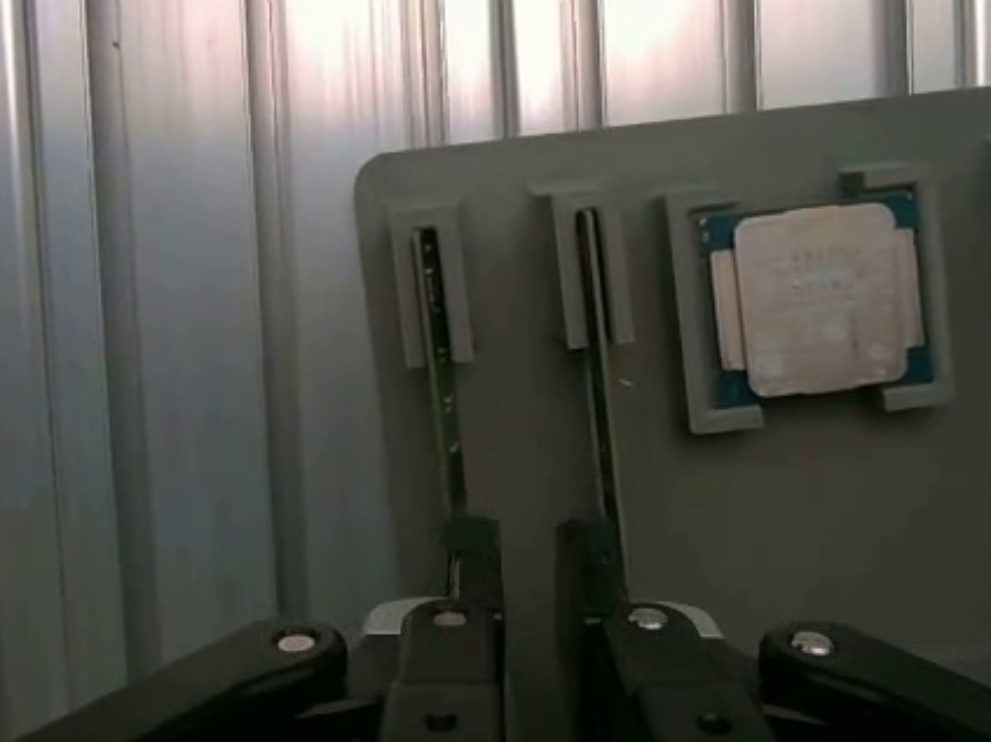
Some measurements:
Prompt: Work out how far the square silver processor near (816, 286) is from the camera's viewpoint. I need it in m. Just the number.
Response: 0.214

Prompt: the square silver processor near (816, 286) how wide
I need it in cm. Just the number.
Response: 4.9

